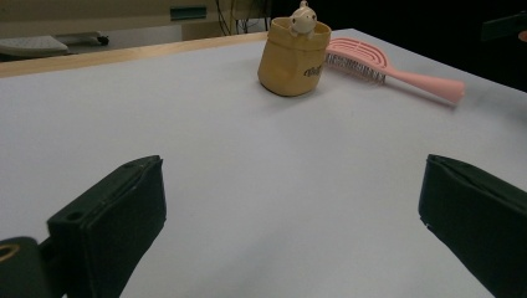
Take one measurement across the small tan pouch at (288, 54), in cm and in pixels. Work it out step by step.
Physical size ≈ 7.5 cm
Edges: (264, 48), (322, 64)
Size in pixels = √((322 − 264)² + (64 − 48)²) = 60 px
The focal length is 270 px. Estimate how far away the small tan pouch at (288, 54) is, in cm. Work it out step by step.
Depth = focal length × physical size / size in pixels = 270 × 7.5 / 60 = 33.8 cm
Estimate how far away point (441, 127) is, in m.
0.336
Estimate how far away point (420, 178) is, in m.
0.251
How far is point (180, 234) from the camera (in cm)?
17.4
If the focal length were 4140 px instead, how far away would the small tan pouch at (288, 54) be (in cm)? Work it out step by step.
Depth = focal length × physical size / size in pixels = 4140 × 7.5 / 60 = 517.5 cm
